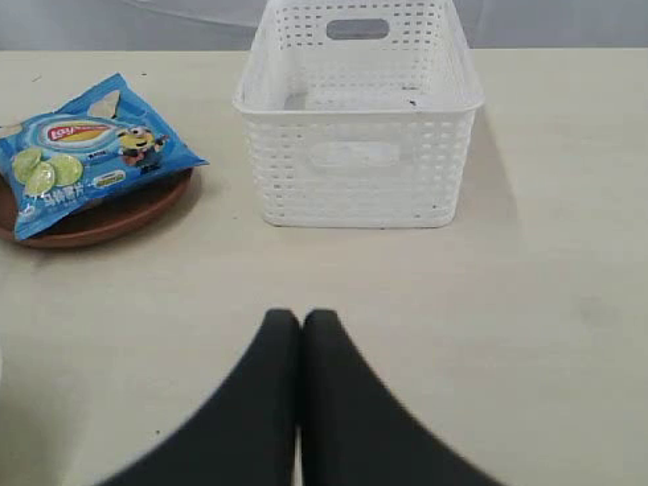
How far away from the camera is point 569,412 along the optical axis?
12.65 inches

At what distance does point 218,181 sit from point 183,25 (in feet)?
2.152

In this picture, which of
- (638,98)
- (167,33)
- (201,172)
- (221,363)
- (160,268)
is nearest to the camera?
(221,363)

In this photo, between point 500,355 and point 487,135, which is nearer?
point 500,355

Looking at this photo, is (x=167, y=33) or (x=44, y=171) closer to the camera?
(x=44, y=171)

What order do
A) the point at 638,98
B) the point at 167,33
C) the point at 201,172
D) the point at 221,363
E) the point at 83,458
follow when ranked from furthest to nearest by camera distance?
the point at 167,33 > the point at 638,98 > the point at 201,172 > the point at 221,363 > the point at 83,458

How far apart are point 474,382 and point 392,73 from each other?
0.323m

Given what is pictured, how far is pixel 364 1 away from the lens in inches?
21.24

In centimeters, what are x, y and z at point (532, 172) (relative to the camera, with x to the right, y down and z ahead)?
(14.9, -5.1, 47.6)

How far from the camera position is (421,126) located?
37.2 centimetres

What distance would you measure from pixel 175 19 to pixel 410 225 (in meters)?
0.761

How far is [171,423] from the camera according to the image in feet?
1.045

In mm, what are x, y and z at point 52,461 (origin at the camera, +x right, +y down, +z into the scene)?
(-125, 101, 304)

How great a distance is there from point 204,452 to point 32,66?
687 millimetres

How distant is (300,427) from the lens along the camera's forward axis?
0.099m

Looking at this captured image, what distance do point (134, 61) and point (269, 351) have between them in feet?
2.059

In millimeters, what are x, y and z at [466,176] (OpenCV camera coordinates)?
(102, -48, 474)

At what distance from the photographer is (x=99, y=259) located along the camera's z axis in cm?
41.4

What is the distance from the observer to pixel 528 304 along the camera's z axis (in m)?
0.375

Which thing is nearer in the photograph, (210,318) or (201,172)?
(210,318)

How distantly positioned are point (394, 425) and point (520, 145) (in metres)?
0.458

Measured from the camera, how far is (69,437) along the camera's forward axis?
1.028ft

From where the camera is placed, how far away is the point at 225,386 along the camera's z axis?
3.46 inches
